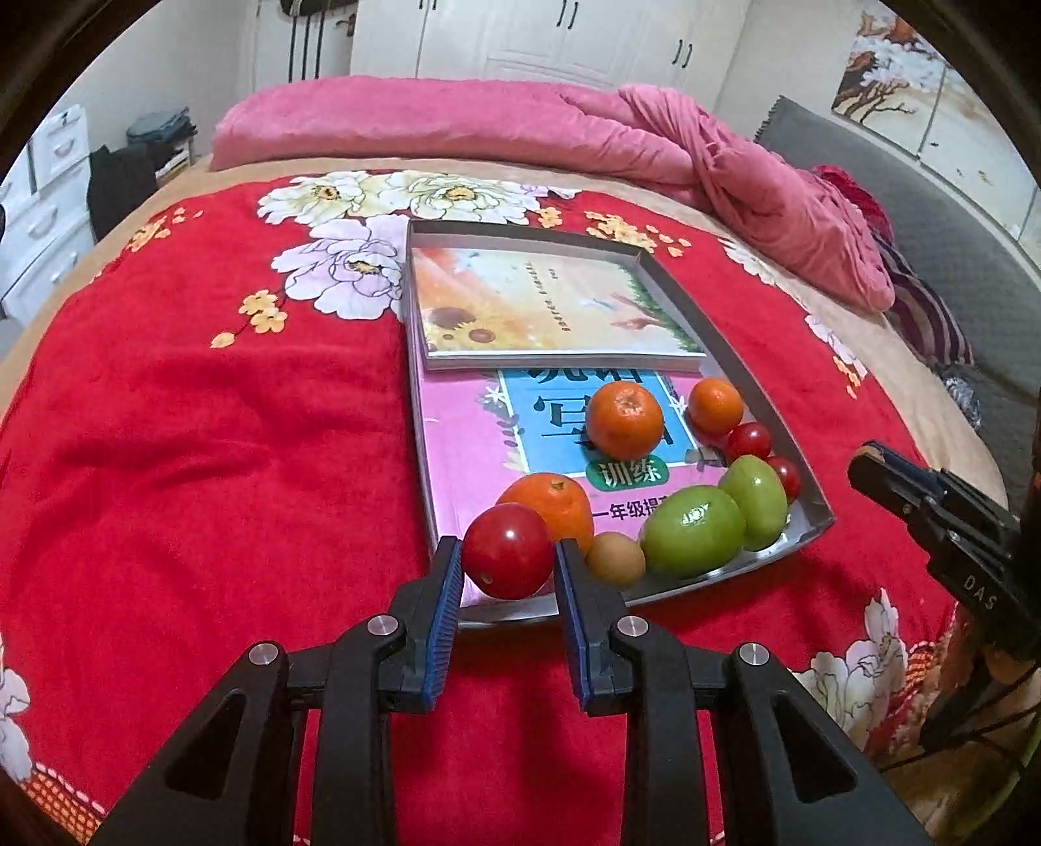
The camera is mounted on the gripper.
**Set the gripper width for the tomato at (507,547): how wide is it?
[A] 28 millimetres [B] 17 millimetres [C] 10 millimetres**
A

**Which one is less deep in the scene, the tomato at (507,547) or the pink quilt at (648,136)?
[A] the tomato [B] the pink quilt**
A

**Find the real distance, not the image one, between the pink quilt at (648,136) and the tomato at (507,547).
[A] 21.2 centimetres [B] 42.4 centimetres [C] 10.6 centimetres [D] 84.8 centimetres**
D

